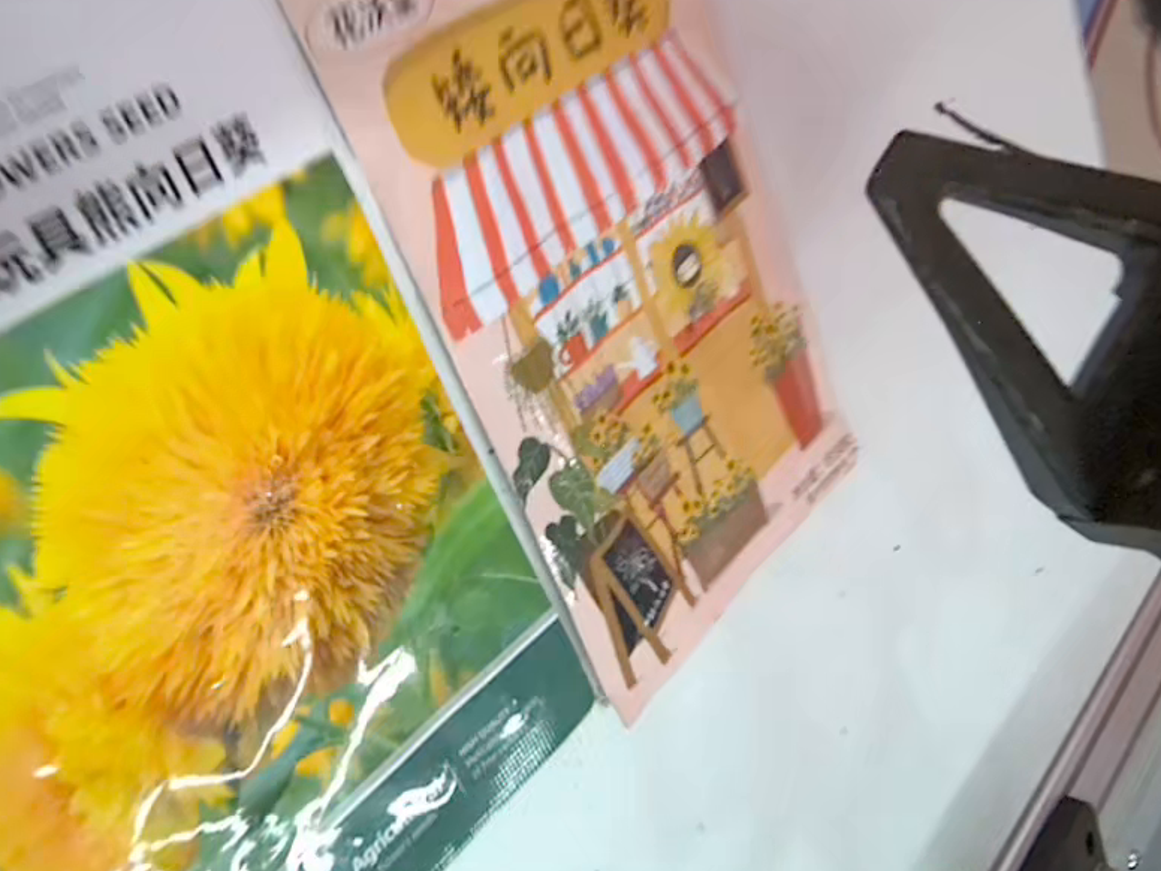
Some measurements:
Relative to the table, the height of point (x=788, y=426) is 0.000 m.
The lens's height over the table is 0.178 m.
